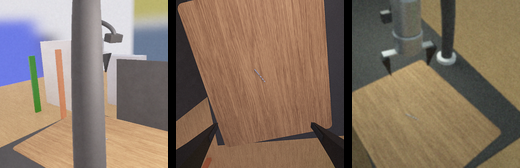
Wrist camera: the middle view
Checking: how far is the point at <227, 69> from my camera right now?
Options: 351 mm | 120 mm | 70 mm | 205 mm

351 mm

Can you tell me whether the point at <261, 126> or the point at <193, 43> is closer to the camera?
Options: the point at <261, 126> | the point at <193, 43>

the point at <193, 43>

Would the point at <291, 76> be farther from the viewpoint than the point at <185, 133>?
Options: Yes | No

No

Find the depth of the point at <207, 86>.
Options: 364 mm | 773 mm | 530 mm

364 mm

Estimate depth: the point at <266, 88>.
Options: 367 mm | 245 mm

367 mm

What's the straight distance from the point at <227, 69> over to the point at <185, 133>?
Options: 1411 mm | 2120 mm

1411 mm

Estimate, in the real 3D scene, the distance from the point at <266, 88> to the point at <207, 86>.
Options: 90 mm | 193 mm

193 mm

